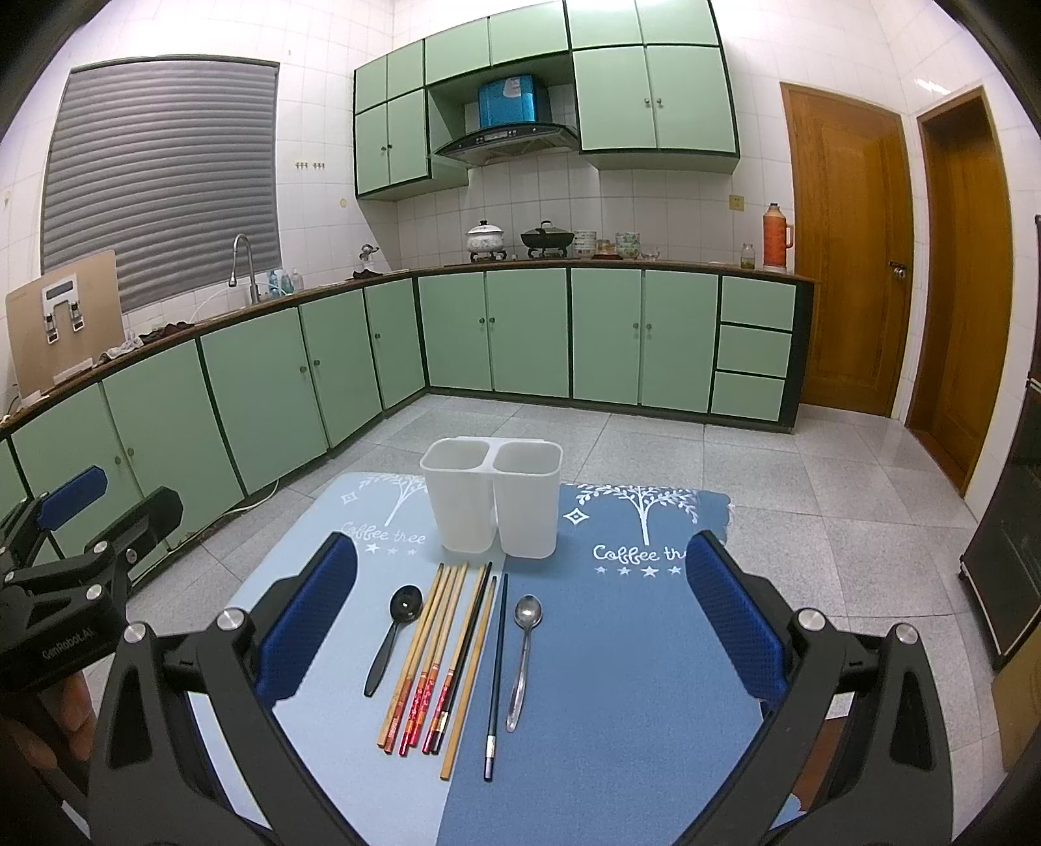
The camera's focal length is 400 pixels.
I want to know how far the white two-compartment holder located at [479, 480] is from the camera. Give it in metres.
0.417 metres.
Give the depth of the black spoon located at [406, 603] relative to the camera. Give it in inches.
15.1 inches.
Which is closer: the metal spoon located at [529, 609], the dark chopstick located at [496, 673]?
The dark chopstick.
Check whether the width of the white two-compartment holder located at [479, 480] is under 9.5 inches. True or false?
True.
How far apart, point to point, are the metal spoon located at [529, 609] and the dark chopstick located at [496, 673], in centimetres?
8.2 centimetres.
